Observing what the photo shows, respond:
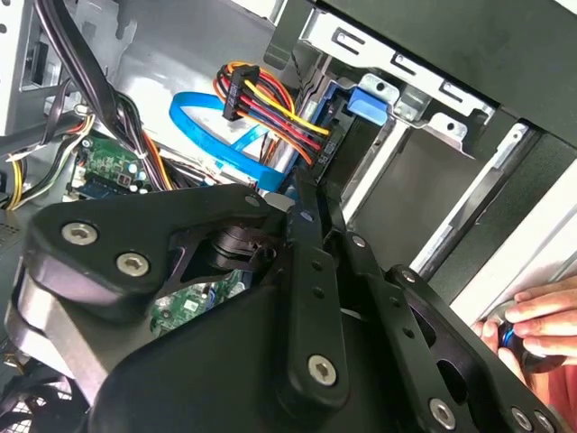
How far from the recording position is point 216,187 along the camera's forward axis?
0.109 metres

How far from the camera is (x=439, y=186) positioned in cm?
21.1

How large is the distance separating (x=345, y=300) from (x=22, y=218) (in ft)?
1.083

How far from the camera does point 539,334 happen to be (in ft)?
1.148

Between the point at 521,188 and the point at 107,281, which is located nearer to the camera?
the point at 107,281

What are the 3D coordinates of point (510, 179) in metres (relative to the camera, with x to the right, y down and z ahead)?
(0.094, -0.015, 0.148)

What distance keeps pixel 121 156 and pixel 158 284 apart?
0.275 metres

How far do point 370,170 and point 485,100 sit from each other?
5.4cm

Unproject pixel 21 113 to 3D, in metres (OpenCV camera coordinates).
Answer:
(-0.159, -0.061, 0.211)

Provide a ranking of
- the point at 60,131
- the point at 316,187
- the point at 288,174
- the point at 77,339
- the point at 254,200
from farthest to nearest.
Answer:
1. the point at 60,131
2. the point at 288,174
3. the point at 316,187
4. the point at 254,200
5. the point at 77,339

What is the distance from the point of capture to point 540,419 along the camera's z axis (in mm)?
78

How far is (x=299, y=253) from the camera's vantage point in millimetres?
92

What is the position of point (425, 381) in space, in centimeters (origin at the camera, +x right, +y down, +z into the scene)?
(2.8, 3.3, 7.1)

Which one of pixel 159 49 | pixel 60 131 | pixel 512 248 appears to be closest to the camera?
pixel 60 131

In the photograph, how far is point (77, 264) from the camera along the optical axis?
64mm

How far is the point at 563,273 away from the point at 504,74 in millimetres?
347

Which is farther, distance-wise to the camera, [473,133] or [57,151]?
[57,151]

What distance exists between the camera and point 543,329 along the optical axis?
347 millimetres

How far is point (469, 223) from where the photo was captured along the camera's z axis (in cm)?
15.9

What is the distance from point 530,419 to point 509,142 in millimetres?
110

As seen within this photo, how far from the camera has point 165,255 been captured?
0.247 feet

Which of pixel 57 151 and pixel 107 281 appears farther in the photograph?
pixel 57 151

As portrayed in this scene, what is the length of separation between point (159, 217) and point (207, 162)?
18.3 centimetres
